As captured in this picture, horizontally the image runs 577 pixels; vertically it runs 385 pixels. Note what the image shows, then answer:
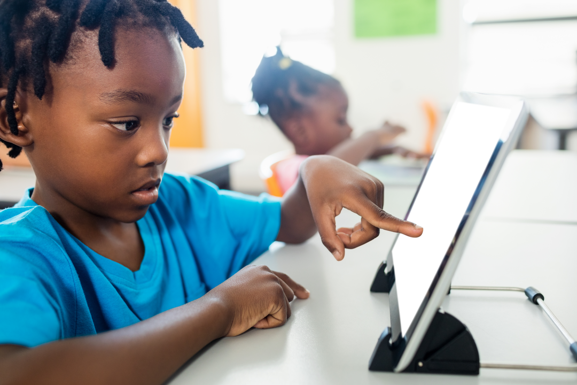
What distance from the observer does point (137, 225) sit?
2.67 ft

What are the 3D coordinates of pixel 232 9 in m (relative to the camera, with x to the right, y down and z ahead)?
(-0.48, -1.56, 3.93)

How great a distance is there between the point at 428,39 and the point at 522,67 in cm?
71

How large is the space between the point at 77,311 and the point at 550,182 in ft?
4.61

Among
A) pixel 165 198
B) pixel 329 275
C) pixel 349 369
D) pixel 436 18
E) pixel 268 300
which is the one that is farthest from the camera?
pixel 436 18

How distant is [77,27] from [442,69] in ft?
10.9

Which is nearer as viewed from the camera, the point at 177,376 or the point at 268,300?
the point at 177,376

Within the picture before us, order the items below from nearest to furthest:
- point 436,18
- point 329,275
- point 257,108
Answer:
point 329,275, point 257,108, point 436,18

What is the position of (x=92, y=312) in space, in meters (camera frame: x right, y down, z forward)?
(-0.27, 0.17, 0.64)

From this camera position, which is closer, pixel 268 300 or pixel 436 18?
pixel 268 300

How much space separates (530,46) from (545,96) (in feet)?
1.23

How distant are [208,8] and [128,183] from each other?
12.0 feet

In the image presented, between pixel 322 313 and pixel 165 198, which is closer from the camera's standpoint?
pixel 322 313

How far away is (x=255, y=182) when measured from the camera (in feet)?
13.2

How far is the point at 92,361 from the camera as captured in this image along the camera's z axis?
1.37 ft

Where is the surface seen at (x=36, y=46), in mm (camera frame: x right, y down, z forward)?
(-317, -183, 578)

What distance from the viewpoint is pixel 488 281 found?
28.0 inches

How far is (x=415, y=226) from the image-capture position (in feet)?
1.64

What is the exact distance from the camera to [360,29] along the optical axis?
11.8 ft

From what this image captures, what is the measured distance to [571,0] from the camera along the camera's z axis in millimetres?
3236

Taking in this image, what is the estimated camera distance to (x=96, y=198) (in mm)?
636

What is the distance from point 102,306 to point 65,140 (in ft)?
0.78

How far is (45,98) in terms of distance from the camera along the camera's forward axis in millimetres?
590
